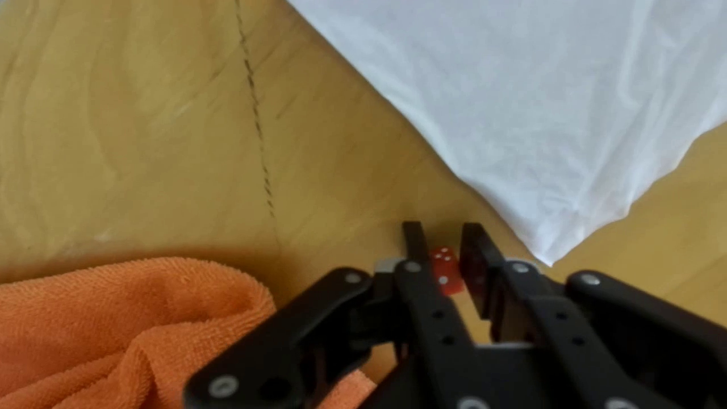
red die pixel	[446, 269]
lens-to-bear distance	no bear visible
